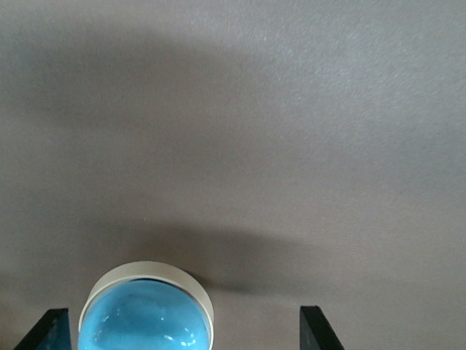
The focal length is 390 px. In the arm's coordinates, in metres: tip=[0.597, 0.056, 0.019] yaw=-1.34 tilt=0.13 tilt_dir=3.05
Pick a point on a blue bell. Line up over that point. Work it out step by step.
Blue bell: at (145, 348)
Going straight down, the gripper lands at: (184, 314)
Offset right in the image ≈ -0.014 m
Offset up in the image ≈ -0.009 m
Image right, in the arm's axes = (cos(yaw), sin(yaw)) = (cos(-1.34), sin(-1.34)) = (0.229, -0.973)
Image up, in the arm's axes = (-sin(yaw), cos(yaw)) = (0.973, 0.229)
Move = offset right * image right + offset up * image up = -0.014 * (0.229, -0.973) + (-0.009) * (0.973, 0.229) = (-0.012, 0.012) m
Target = tip + move = (0.597, 0.056) + (-0.012, 0.012) = (0.585, 0.068) m
Length of the move = sqrt((-0.012)^2 + 0.012^2) = 0.017 m
Lined up before moving (within 0.02 m)? 0.017 < 0.02, so yes
